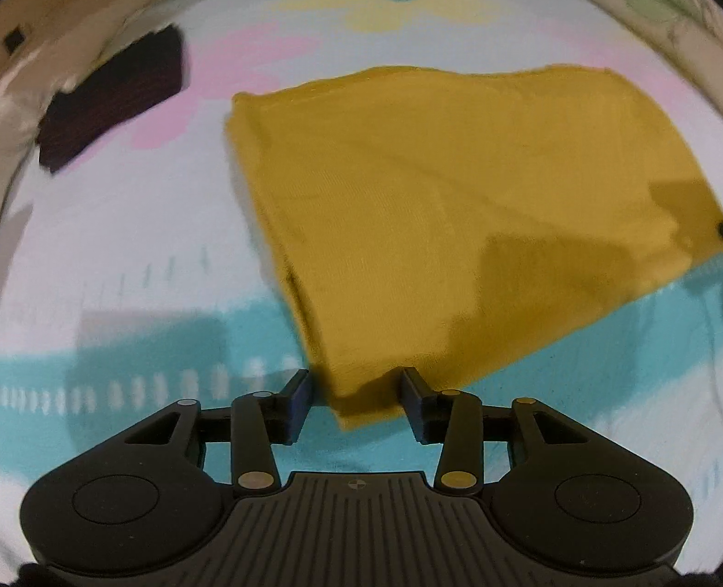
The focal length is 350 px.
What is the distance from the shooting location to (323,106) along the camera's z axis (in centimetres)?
21.8

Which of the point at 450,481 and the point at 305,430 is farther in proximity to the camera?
the point at 305,430

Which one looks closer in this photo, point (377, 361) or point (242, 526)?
point (242, 526)

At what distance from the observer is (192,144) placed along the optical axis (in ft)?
0.755

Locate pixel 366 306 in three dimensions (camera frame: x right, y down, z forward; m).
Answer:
(0.002, 0.006, 0.161)

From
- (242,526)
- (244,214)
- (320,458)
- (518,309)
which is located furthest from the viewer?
(244,214)

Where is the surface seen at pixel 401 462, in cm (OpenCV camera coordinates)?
(1.7, 7.2, 13.5)

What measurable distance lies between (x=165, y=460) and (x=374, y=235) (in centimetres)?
14.1

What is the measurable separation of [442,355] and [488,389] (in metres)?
0.028

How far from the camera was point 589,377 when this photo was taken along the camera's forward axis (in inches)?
5.65

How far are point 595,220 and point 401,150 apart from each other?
13.4cm

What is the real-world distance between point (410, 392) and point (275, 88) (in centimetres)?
26.8

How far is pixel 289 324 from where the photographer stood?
162 mm

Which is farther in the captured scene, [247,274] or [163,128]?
[163,128]

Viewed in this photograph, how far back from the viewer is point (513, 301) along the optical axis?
0.161m

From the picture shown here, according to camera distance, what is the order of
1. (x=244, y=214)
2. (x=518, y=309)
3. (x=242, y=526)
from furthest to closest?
(x=244, y=214)
(x=518, y=309)
(x=242, y=526)

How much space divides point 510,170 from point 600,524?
0.204 m

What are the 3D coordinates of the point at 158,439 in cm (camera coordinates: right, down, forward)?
(-5.5, 3.9, 7.6)

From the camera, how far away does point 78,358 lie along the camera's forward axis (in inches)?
6.17

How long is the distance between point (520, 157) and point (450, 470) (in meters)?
0.209

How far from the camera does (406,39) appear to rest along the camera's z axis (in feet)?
0.950

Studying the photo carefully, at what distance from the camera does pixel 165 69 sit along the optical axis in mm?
282

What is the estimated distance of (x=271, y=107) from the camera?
0.218 m
